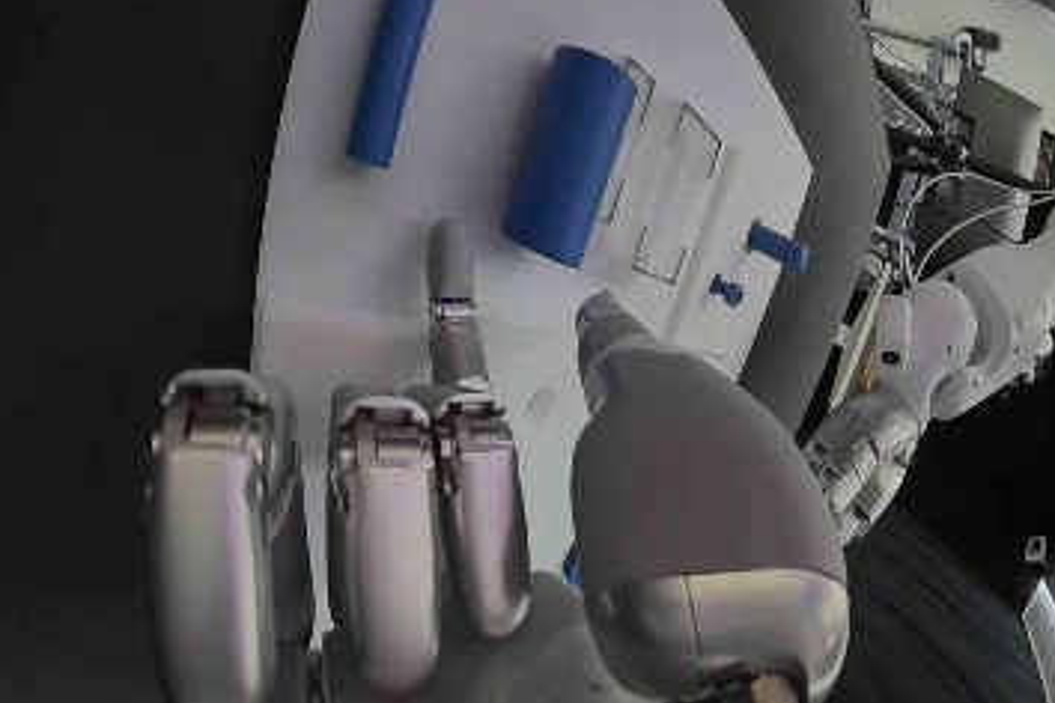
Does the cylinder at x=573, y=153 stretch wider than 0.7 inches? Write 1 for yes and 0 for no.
1

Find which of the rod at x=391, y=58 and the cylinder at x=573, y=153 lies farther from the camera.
cylinder

